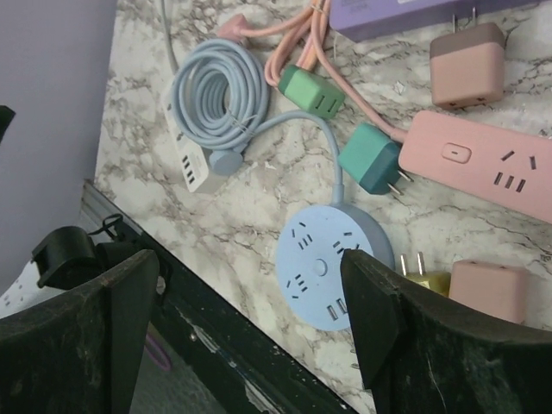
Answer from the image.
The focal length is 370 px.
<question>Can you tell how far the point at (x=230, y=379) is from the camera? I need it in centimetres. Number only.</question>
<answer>44.9</answer>
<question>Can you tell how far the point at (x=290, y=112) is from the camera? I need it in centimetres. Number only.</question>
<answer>37.8</answer>
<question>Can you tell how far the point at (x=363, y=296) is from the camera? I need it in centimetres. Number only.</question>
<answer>11.8</answer>
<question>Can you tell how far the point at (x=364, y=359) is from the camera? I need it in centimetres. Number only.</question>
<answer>11.7</answer>
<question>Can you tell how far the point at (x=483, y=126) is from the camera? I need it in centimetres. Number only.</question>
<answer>23.6</answer>
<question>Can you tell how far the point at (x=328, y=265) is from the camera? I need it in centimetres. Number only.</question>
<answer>31.7</answer>
